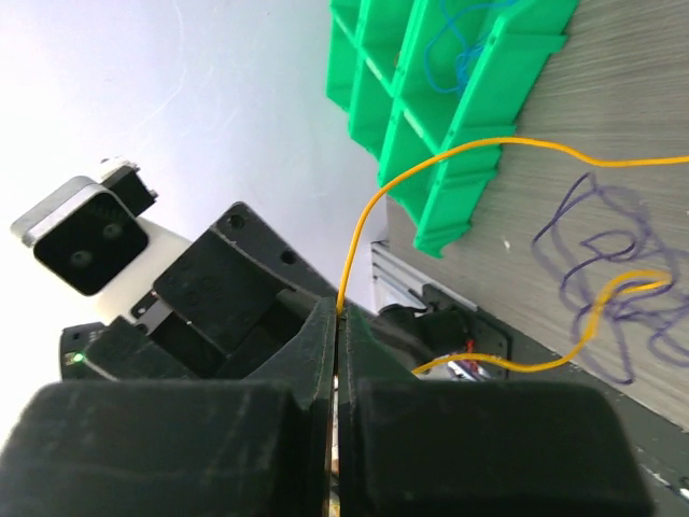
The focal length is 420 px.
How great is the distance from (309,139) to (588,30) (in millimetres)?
497

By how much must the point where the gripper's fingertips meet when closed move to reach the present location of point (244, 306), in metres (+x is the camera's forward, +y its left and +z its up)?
(0.059, 0.047, -0.006)

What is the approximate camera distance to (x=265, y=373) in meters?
0.084

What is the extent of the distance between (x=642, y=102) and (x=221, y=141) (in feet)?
1.945

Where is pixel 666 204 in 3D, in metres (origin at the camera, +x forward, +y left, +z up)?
(0.309, -0.237, 0.040)

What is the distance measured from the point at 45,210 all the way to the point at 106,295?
4.7cm

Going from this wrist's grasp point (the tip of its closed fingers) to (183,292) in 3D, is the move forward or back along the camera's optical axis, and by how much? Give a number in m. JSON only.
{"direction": "forward", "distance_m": 0.052}

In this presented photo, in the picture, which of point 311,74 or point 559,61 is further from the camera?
point 311,74

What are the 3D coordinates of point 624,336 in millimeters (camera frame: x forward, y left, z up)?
(363, -242, -68)

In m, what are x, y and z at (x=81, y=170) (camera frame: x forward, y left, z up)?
(0.650, 0.412, 0.136)

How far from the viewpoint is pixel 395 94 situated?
0.483 meters

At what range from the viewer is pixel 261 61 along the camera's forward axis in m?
0.694

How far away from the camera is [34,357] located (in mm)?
685

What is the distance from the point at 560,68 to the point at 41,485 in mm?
440

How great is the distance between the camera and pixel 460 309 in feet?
1.921

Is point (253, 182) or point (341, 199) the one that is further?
point (341, 199)

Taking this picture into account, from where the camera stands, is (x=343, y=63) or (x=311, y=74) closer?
(x=343, y=63)

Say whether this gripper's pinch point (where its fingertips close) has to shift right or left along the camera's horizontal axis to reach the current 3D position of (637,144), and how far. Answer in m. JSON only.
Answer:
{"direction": "right", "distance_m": 0.226}

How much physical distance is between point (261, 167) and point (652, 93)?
0.580 m

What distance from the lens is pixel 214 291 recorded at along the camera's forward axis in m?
0.206

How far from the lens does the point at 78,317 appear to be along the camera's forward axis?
689 mm

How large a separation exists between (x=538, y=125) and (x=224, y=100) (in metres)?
0.500

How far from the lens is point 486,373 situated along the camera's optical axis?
0.566 m

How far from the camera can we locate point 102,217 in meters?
0.191

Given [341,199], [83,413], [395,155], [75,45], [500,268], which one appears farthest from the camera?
[341,199]

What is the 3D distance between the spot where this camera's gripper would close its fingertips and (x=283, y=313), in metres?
0.074

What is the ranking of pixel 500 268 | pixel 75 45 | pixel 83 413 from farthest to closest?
pixel 75 45, pixel 500 268, pixel 83 413
